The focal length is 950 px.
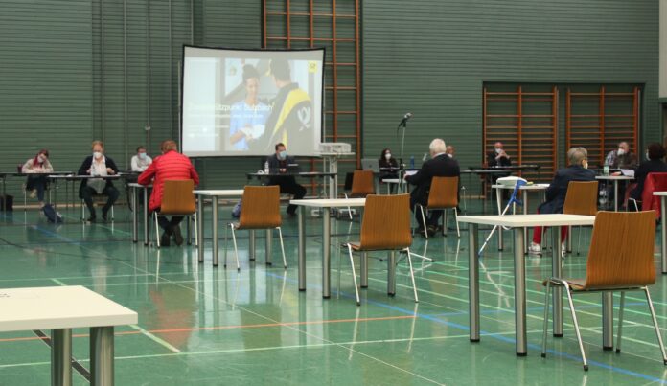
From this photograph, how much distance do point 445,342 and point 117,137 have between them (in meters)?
13.6

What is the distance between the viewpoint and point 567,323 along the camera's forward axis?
5652 millimetres

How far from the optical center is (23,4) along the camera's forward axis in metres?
17.0

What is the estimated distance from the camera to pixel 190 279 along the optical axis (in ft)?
25.4

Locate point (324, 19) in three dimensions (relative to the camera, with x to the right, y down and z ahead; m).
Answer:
(-0.18, -3.45, 18.94)

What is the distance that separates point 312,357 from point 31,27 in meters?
14.0

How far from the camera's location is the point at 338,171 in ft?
62.4

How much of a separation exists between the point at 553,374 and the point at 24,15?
48.8 feet

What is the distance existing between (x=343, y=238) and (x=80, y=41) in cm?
844

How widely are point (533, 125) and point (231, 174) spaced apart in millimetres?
6537

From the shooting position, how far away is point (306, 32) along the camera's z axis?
18812 millimetres

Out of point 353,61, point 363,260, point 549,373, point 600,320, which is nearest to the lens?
point 549,373

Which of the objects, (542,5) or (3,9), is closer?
(3,9)

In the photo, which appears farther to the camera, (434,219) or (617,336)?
(434,219)

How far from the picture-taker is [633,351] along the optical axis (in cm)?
479

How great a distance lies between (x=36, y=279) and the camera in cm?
757

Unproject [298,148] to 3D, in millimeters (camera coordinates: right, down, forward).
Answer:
(-648, -817, 17641)

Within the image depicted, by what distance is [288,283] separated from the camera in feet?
24.5

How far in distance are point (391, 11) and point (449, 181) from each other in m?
8.99

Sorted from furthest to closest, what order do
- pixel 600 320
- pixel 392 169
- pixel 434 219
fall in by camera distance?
1. pixel 392 169
2. pixel 434 219
3. pixel 600 320

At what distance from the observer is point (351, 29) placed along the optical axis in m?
19.2

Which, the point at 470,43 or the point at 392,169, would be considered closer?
the point at 392,169

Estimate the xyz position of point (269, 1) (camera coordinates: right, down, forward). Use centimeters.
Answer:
(-124, -374, 1856)
